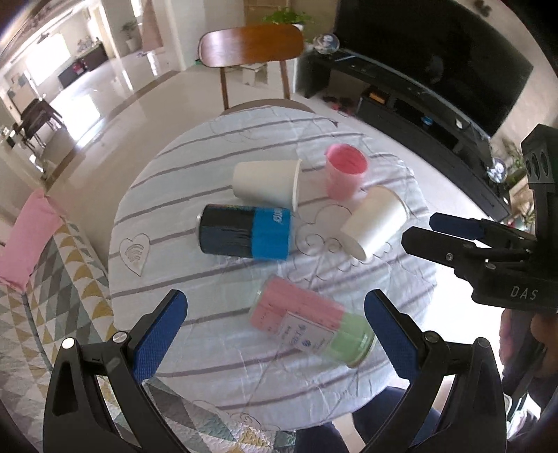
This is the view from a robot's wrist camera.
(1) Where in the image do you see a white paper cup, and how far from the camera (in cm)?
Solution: (268, 185), 26.5 centimetres
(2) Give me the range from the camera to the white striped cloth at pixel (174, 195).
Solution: 31.9 centimetres
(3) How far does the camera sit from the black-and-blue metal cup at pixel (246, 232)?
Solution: 23.5 centimetres
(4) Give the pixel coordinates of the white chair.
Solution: can't see any white chair
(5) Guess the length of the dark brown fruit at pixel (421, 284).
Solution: not in this picture
